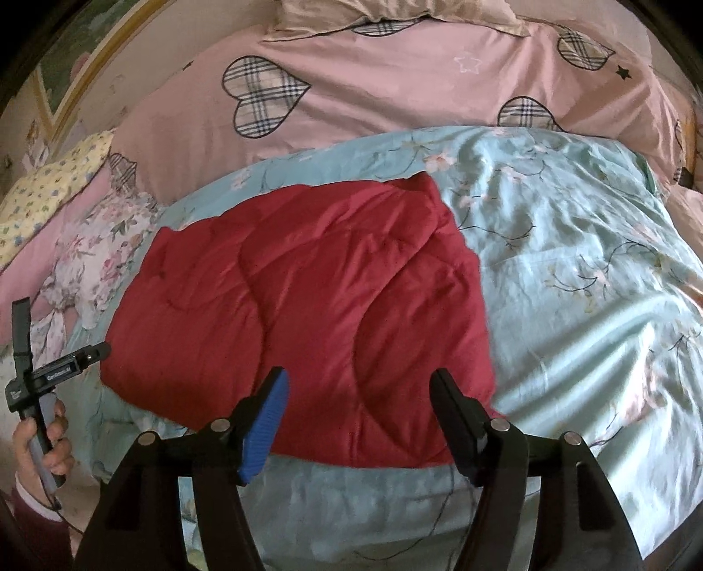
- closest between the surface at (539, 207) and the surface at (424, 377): surface at (424, 377)
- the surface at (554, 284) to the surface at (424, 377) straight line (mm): 205
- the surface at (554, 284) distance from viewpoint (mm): 233
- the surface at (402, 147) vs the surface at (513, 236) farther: surface at (402, 147)
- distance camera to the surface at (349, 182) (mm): 282
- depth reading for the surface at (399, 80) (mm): 409
